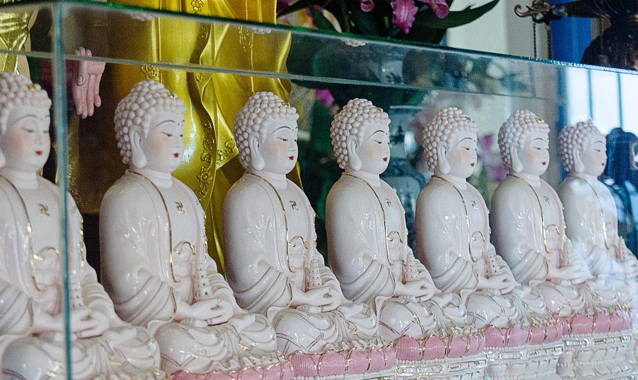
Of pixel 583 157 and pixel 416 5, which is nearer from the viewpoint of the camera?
pixel 583 157

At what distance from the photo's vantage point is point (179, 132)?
6.02ft

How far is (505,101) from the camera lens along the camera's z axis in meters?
2.22

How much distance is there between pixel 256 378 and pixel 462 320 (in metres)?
0.63

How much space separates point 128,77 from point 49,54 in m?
0.35

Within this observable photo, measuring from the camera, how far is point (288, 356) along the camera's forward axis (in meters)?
1.85

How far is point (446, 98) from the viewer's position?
2163 mm

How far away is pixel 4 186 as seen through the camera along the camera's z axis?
1540 millimetres

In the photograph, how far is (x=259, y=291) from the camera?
1.94m

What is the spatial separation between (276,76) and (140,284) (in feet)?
1.48

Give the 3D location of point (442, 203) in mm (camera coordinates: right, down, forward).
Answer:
(270, 30, 2259)

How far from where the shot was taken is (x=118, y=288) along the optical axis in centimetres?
172

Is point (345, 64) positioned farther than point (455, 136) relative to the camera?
No

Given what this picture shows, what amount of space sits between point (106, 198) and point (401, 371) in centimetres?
69

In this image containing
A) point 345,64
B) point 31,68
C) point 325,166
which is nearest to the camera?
point 31,68

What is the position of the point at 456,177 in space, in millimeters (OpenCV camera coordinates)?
(308, -29, 2313)

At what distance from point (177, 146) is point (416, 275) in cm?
63

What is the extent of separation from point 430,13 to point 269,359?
1.52 meters

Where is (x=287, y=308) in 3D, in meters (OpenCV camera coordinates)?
(-0.06, 0.22, 1.93)

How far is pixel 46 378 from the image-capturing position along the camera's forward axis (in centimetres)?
139

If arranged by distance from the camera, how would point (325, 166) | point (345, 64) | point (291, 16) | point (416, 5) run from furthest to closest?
1. point (291, 16)
2. point (416, 5)
3. point (325, 166)
4. point (345, 64)

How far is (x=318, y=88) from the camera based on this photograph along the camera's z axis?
6.63ft

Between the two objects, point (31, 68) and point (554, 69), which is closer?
point (31, 68)
